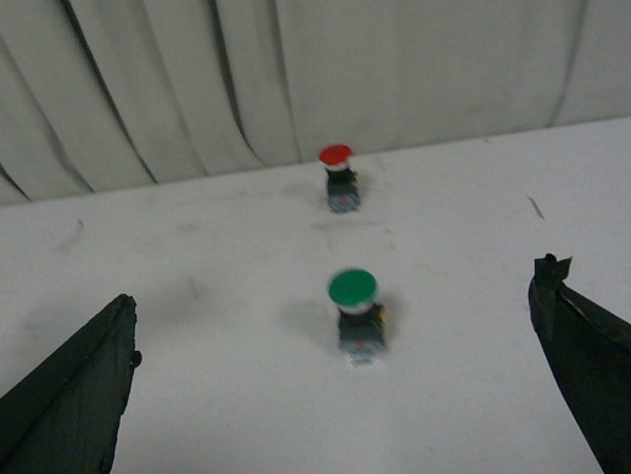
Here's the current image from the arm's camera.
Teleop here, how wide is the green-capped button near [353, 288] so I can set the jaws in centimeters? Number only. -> 3.6
